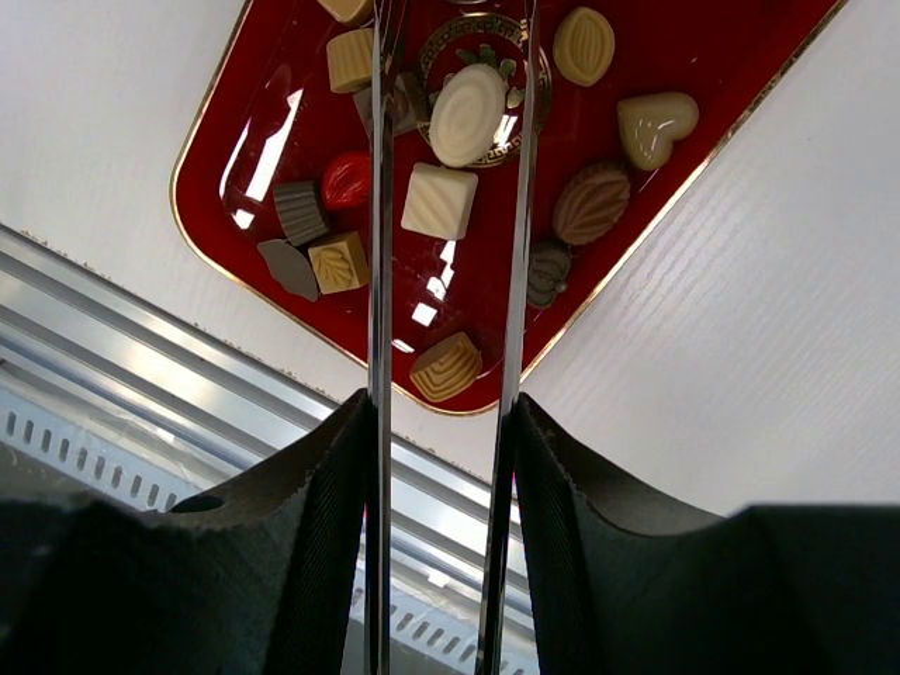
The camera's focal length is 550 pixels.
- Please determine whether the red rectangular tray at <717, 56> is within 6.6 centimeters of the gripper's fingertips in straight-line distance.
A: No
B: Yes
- A
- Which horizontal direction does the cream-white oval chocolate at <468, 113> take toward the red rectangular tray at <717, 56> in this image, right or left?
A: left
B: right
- B
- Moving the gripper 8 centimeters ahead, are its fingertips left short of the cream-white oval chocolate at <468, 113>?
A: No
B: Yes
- B
